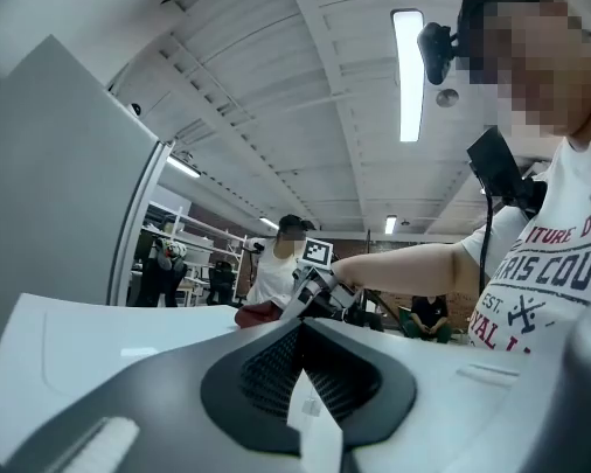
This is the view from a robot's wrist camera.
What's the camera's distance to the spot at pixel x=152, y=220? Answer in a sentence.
Looking through the camera, the spot at pixel x=152, y=220 is about 2.84 metres away.
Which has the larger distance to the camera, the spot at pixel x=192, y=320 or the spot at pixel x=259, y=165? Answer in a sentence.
Between the spot at pixel x=192, y=320 and the spot at pixel x=259, y=165, the object deeper in the scene is the spot at pixel x=259, y=165.
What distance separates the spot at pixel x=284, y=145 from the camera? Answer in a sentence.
The spot at pixel x=284, y=145 has a depth from the camera of 2.44 metres.
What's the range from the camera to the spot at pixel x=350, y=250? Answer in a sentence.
In camera coordinates, the spot at pixel x=350, y=250 has a depth of 4.57 metres.
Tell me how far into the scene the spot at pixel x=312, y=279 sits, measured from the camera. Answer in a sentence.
The range from the camera to the spot at pixel x=312, y=279 is 0.34 metres.
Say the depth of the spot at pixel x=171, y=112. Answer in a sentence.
In this image, the depth of the spot at pixel x=171, y=112 is roughly 1.84 metres.
